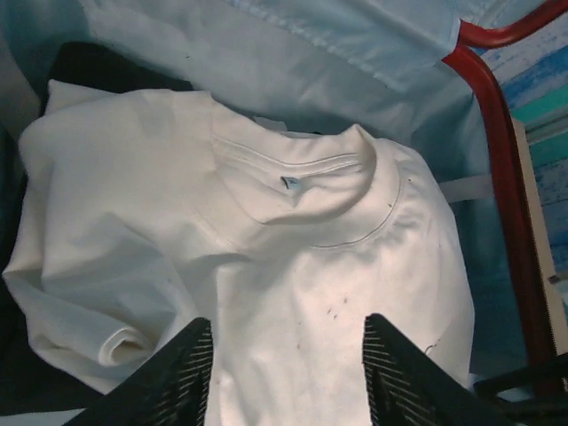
Q1. In this image, which is closer: the dark cloth at column 106, row 67 or the surface at column 16, row 265?
A1. The surface at column 16, row 265.

Q2. Distance of the surface at column 174, row 238 from the lens in millimeters?
A2. Approximately 221 millimetres.

Q3. The shirt at column 266, row 266: more than 410 millimetres from the lens or not? (yes/no)
A3. No.

Q4. Give me the range from the camera to the surface at column 95, row 116. [millimeters]
A4. Approximately 173 millimetres.

Q5. Do you think the surface at column 424, row 275 or the surface at column 311, row 288 is closer to the camera?
A5. The surface at column 311, row 288.

Q6. Give me the depth of the surface at column 506, row 333. [millimeters]
A6. Approximately 309 millimetres.

